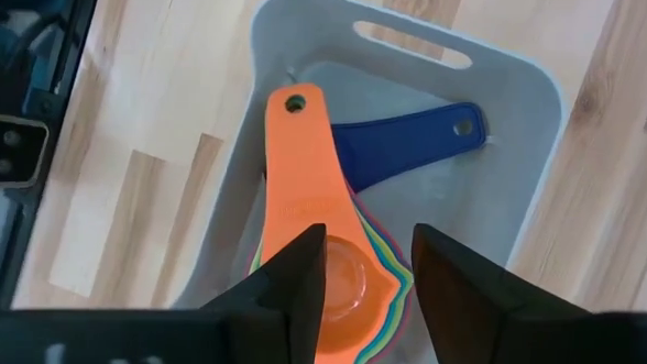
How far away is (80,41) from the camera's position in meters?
0.251

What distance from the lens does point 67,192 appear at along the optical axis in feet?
0.841

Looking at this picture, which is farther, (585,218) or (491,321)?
(585,218)

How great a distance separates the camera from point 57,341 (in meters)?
0.036

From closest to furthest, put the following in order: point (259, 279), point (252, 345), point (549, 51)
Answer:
point (252, 345) < point (259, 279) < point (549, 51)

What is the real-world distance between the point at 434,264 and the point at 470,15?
193mm

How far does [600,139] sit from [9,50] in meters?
0.368

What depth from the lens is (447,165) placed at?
0.739 feet

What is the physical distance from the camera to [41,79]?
0.827ft

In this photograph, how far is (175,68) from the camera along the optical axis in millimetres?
243

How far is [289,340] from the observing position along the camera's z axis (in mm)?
61

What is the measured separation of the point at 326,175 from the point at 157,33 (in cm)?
16.3

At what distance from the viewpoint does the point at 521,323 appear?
0.055m

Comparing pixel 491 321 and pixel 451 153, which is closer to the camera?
pixel 491 321

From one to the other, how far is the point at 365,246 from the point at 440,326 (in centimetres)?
8.5

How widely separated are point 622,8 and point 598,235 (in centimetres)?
14.0

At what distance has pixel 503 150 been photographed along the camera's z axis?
0.700 ft

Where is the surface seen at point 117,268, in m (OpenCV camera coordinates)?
(-0.142, 0.060, 0.254)

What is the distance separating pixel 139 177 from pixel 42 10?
13.2 cm

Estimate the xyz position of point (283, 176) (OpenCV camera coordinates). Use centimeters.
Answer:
(-1.9, -0.3, 17.6)

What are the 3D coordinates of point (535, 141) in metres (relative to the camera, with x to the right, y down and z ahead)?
(0.101, -0.019, 0.167)

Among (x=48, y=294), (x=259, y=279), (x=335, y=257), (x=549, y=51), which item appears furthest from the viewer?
(x=48, y=294)

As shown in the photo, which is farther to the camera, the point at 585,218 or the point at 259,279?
the point at 585,218
